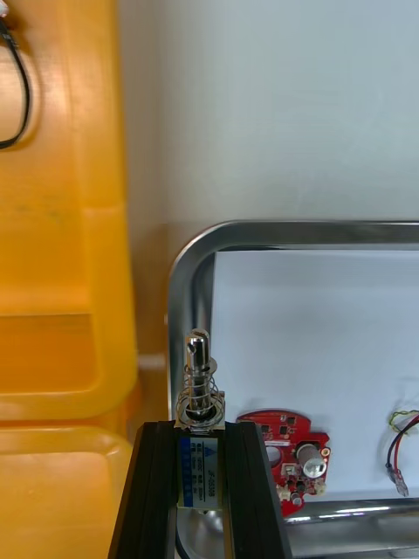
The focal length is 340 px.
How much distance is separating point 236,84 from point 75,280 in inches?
5.48

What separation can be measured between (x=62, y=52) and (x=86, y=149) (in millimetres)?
84

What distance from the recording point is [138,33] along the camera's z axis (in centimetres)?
16.5

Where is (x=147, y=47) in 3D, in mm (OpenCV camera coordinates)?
(-26, -110, 167)

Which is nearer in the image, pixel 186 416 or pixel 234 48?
pixel 186 416

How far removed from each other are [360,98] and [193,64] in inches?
3.57

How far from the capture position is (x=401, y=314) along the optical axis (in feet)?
0.734

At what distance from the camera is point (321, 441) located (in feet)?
0.810

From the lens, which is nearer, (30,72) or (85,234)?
(85,234)

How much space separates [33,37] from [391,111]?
18.6cm

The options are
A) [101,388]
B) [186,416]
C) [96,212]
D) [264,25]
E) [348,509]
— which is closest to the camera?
[186,416]

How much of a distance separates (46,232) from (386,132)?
0.197 metres

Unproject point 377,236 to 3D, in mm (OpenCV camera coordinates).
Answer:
(89, -18, 173)

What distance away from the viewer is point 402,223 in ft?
0.566

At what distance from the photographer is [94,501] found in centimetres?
25.6

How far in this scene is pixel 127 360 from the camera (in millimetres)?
143

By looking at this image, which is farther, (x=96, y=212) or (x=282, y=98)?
(x=282, y=98)

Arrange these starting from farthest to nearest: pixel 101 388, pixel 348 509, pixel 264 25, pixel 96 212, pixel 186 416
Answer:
pixel 348 509
pixel 264 25
pixel 101 388
pixel 96 212
pixel 186 416

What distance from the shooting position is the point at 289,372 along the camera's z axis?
0.231 metres

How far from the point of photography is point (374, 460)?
0.864ft

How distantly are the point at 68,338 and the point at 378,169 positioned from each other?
0.197m

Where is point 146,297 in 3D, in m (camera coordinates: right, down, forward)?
(-0.033, 0.016, 0.207)

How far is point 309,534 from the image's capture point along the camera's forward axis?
0.259 metres
